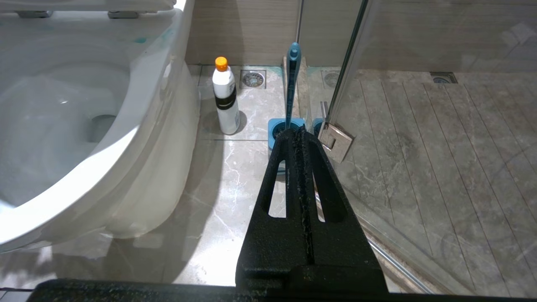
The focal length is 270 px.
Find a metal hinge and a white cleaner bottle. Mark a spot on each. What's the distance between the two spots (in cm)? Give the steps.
Metal hinge: at (336, 141), depth ≈ 51.2 cm
White cleaner bottle: at (224, 88), depth ≈ 69.5 cm
Offset in the image plane ≈ 28.2 cm
Depth offset = 69.5 - 51.2 = 18.3 cm
Straight-line distance = √(offset in the image plane² + depth offset²) = √(28.2² + 18.3²) = 33.6 cm
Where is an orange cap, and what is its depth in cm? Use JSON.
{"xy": [222, 66], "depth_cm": 66.4}
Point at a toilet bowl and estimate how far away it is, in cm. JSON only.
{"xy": [99, 99], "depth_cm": 63.3}
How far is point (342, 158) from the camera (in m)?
0.534
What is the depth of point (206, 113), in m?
0.880
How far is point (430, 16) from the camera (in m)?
0.296
